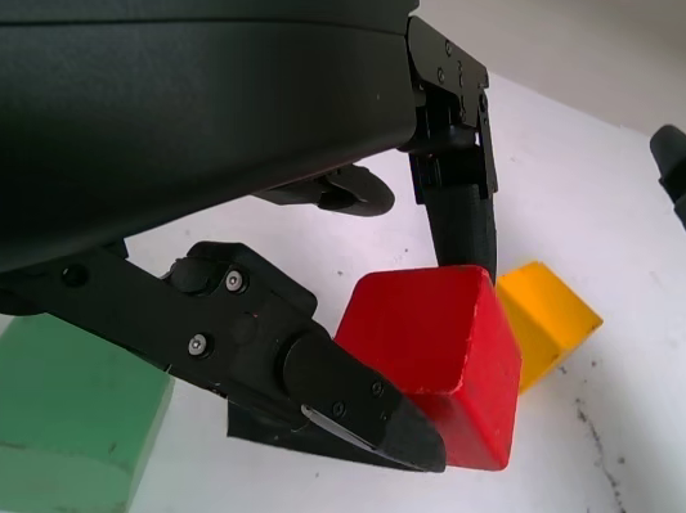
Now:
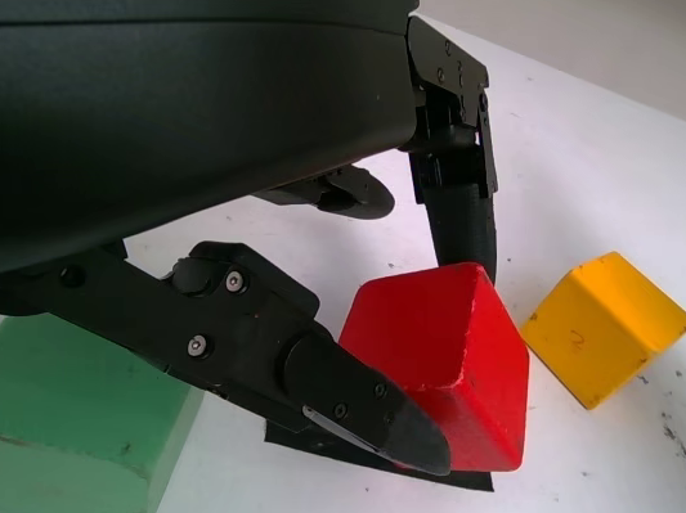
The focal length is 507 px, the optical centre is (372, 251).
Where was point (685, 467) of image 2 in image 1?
[593, 445]
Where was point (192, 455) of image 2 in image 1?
[162, 451]
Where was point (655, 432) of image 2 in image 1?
[570, 416]
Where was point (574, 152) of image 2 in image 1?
[512, 158]
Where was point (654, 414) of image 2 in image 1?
[570, 400]
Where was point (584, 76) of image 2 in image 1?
[526, 82]
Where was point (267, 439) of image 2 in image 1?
[229, 432]
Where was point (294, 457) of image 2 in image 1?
[253, 448]
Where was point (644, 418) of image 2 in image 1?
[561, 404]
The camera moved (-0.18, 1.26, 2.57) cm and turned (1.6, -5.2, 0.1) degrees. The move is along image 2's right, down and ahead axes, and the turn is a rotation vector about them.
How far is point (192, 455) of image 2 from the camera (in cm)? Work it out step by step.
Match in image 1: (162, 451)
Lens distortion: small
With the camera's turn undone = (162, 451) rotated by (-1.6, 5.2, -0.1) degrees = (212, 461)
Shift in x = 212 - 192 = 20 px
Pixels from centre = 212 - 372 = -160 px
Depth = (focal length * move right - pixels from centre * move ahead) / shift = (507 * (-0.18) - (-160) * 2.57) / 20 = (-91.26 - (-411.2)) / 20 = 319.94 / 20 = 16.0 cm
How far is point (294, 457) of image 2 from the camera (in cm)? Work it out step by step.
Match in image 1: (253, 448)
Lens distortion: small
With the camera's turn undone = (253, 448) rotated by (-1.6, 5.2, -0.1) degrees = (300, 461)
Shift in x = 300 - 294 = 6 px, too small to triangulate
Estimated depth ~ 17.2 cm
